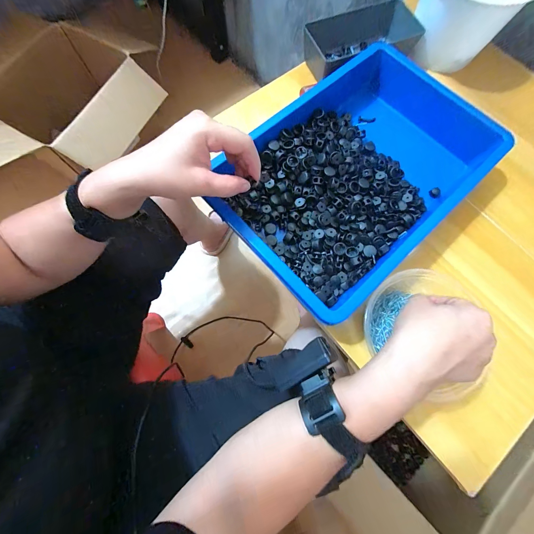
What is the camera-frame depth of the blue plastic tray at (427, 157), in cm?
36.7
